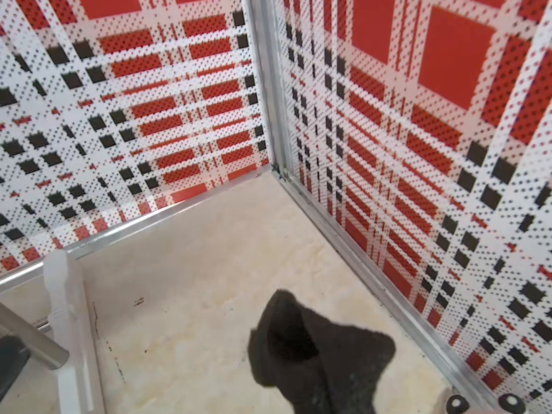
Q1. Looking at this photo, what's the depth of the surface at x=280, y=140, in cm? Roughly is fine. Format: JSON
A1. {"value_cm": 71}

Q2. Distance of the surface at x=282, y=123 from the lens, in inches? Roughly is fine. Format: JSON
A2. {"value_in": 27}

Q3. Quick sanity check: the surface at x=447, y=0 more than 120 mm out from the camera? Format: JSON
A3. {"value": true}

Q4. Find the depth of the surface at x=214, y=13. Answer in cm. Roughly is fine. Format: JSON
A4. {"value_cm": 54}

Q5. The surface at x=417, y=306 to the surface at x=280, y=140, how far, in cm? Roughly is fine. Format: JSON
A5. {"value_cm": 42}

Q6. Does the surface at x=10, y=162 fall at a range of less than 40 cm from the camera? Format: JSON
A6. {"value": false}

